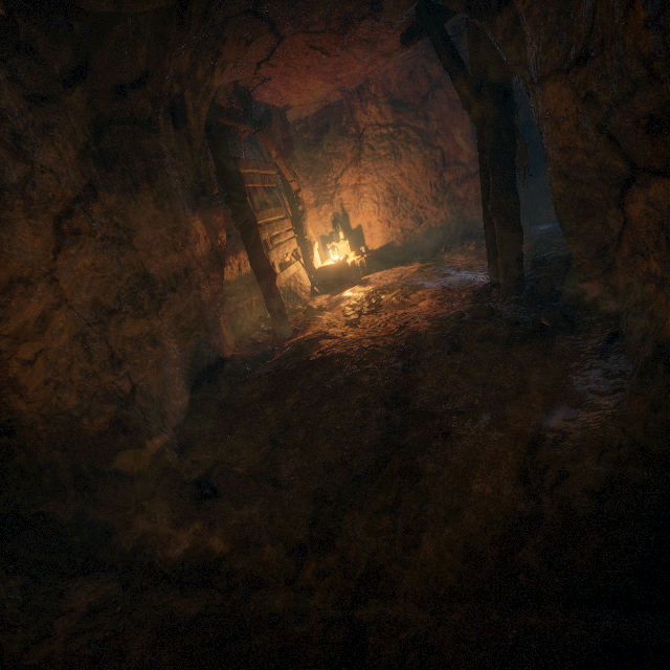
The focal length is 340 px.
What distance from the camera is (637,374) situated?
2.48 meters

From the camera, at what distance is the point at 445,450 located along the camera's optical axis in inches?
110

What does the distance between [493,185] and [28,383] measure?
5.92 meters

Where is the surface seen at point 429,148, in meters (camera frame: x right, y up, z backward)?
(2.58, 5.09, -9.12)

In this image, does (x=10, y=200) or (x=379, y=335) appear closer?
(x=10, y=200)

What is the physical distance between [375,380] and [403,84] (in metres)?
8.27

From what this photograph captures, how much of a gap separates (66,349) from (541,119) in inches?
216

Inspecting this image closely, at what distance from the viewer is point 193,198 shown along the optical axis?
5320 mm

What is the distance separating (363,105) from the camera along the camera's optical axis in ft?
28.2

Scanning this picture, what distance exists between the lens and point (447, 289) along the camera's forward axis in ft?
21.7

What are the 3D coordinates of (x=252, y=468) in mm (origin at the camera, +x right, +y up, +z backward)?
(-792, -1286, -3227)

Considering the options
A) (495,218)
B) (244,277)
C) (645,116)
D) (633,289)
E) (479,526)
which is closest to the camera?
(479,526)

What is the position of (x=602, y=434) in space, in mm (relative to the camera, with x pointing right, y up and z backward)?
(1901, -711, -2381)

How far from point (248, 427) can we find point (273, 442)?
0.54 m

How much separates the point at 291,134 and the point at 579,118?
7.02 m

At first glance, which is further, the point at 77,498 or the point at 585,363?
the point at 585,363

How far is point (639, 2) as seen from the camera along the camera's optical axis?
7.15 ft

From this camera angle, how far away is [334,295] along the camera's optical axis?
8141 mm

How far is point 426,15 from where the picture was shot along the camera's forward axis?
4758 millimetres

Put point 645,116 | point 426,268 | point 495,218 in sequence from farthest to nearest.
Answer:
1. point 426,268
2. point 495,218
3. point 645,116

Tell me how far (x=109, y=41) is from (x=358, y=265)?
256 inches

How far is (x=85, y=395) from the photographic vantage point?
3.10 meters
